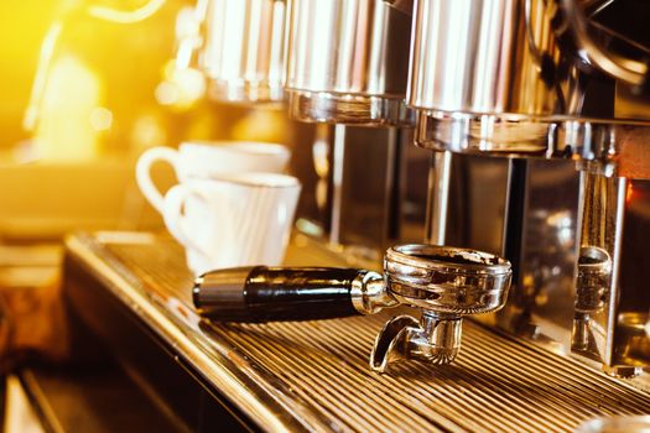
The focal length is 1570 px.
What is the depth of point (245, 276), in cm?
96.4
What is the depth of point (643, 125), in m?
0.81
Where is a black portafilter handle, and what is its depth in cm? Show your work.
Location: (284, 293)
Edges: (192, 296), (383, 286)
Apparent span = √((383 - 192)² + (296 - 286)²) = 191 px
True span ≈ 11.6 cm
Distance from the camera = focal length × true span / apparent span = 1570 × 11.6 / 191 = 95.4 cm
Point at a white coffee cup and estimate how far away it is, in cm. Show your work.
Location: (209, 162)
Edges: (135, 172), (289, 150)
Apparent span = √((289 - 135)² + (172 - 150)²) = 156 px
True span ≈ 11.5 cm
Distance from the camera = focal length × true span / apparent span = 1570 × 11.5 / 156 = 115.7 cm
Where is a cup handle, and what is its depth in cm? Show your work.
Location: (178, 215)
Edges: (178, 184), (187, 246)
Apparent span = √((187 - 178)² + (246 - 184)²) = 63 px
True span ≈ 4.3 cm
Distance from the camera = focal length × true span / apparent span = 1570 × 4.3 / 63 = 107.2 cm
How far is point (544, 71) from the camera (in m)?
0.79
